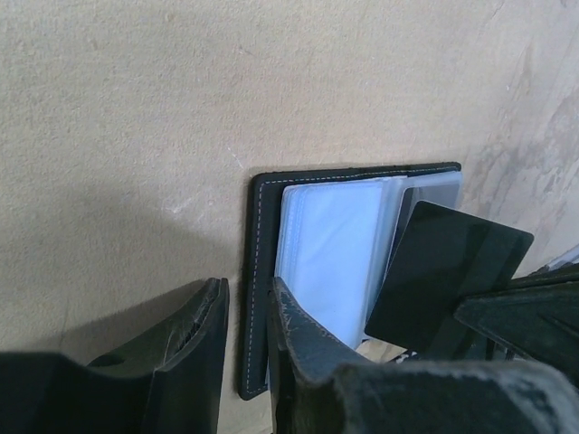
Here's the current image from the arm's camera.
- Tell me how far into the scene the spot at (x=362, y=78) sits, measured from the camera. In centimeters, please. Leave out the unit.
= 17.3
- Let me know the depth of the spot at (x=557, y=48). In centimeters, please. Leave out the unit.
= 29.9
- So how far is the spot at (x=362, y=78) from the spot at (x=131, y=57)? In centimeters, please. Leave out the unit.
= 10.1
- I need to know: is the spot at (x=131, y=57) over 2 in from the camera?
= yes
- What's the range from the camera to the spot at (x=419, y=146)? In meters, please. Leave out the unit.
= 0.216
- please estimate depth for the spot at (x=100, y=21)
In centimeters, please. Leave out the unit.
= 10.3
